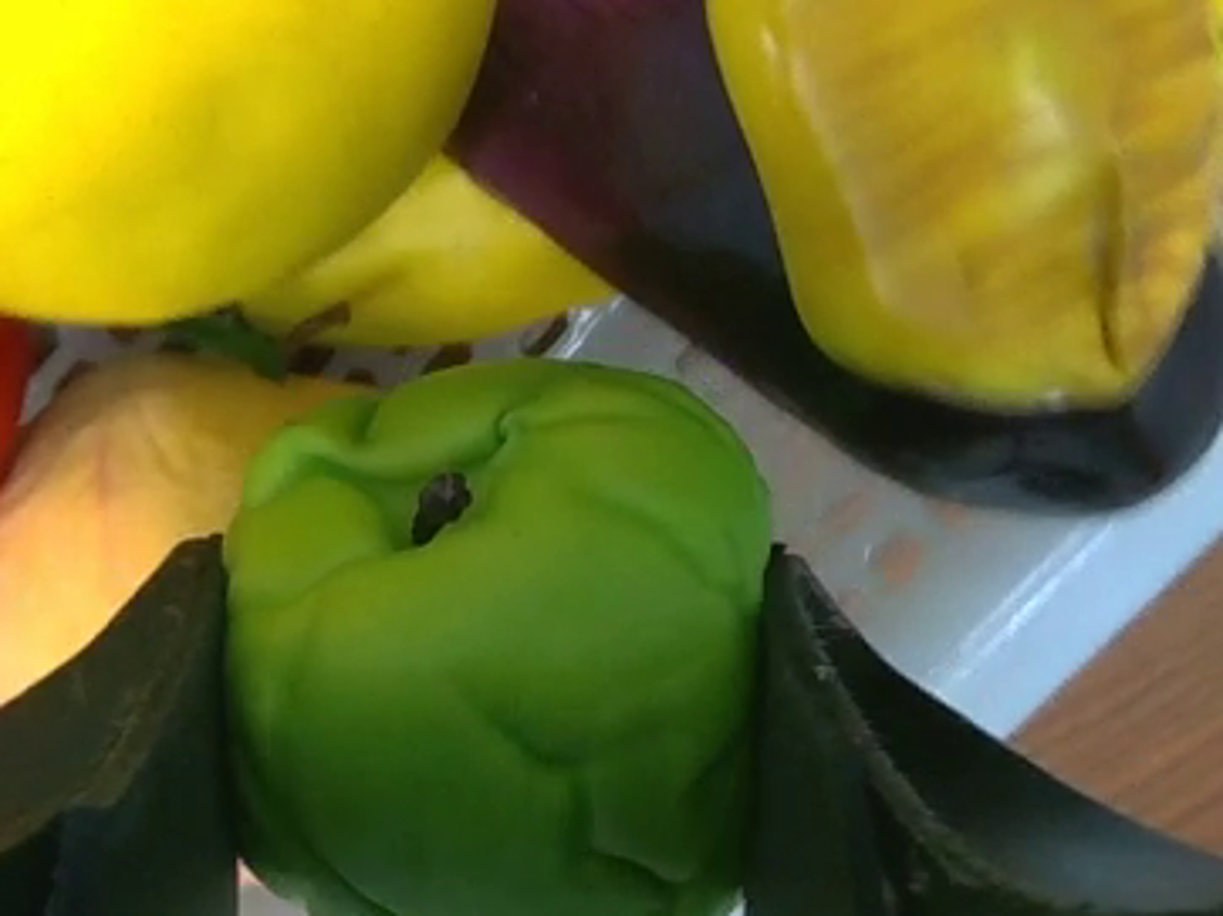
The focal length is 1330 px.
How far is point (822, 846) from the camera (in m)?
0.095
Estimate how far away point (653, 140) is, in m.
0.137
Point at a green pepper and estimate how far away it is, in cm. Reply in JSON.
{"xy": [498, 566], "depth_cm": 11.8}
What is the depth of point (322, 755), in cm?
11.6
